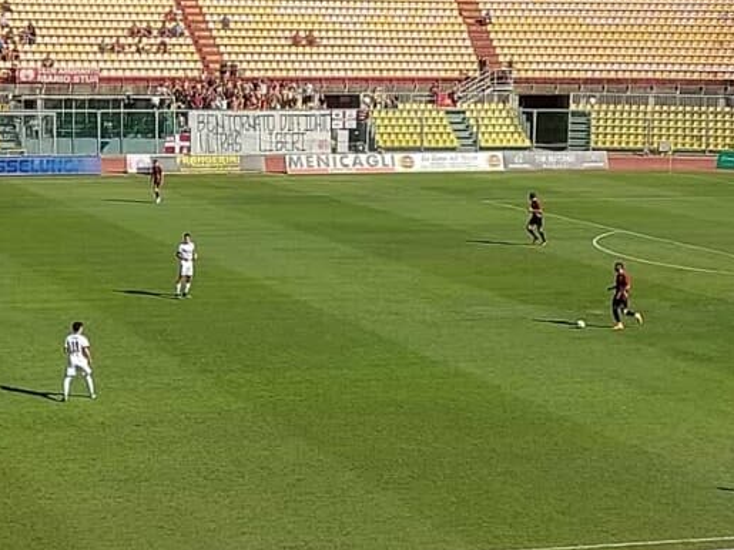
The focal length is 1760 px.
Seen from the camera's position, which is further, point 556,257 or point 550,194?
point 550,194

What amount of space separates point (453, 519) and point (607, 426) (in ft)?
19.2

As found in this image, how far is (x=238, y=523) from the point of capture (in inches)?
912

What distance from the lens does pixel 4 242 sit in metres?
49.3

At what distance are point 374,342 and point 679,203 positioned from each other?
1232 inches

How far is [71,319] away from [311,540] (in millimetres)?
15727

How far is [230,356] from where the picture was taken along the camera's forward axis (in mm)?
33403

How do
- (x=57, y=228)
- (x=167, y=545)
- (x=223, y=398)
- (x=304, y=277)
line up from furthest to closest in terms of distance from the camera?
(x=57, y=228) → (x=304, y=277) → (x=223, y=398) → (x=167, y=545)

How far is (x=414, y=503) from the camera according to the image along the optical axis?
954 inches

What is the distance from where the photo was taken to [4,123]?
3029 inches

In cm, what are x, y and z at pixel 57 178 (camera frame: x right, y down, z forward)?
(-1233, -384, 7046)

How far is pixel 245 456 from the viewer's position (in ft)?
86.6

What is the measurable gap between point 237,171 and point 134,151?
5476 millimetres

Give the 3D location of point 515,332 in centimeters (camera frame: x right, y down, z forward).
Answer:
(307, 119, 3640)

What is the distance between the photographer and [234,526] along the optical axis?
2304 centimetres

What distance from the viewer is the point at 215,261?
45949mm

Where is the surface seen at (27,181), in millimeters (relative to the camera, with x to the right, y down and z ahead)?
(-13198, -3634, 68784)

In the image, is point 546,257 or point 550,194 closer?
point 546,257

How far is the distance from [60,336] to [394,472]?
11.7m

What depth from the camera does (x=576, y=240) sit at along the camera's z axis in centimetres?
5180

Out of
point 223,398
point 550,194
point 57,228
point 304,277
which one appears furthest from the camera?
point 550,194

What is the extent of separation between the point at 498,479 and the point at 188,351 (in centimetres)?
1014

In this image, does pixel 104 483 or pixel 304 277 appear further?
pixel 304 277
